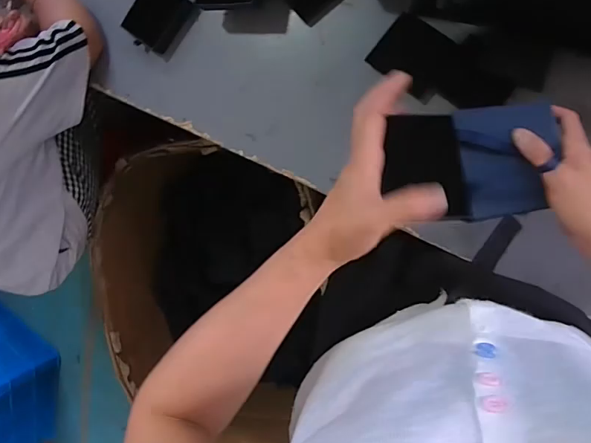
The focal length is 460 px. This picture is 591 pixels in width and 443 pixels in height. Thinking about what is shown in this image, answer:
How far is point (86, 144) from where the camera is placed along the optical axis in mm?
910

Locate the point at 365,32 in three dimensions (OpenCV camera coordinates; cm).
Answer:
(7.9, -23.9, 54.3)

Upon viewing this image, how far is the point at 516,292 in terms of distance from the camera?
49.7cm

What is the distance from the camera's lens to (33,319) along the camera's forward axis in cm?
167.3

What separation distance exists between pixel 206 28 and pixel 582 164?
520 millimetres

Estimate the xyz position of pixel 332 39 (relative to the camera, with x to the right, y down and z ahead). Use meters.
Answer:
(0.038, -0.232, 0.558)

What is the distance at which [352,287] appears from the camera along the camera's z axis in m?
0.515

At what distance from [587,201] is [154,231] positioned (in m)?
1.063

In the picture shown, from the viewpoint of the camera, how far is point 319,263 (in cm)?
34.3

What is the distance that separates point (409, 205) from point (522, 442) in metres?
0.171

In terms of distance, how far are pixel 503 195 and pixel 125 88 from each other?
56.8 centimetres

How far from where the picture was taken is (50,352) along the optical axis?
1.660 metres

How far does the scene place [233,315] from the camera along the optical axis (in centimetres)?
34.7

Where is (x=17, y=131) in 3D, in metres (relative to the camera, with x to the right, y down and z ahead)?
(-0.448, -0.139, 0.622)

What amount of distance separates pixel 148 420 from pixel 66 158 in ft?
2.255

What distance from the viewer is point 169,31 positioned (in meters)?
0.617

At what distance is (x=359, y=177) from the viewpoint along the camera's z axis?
33.4cm
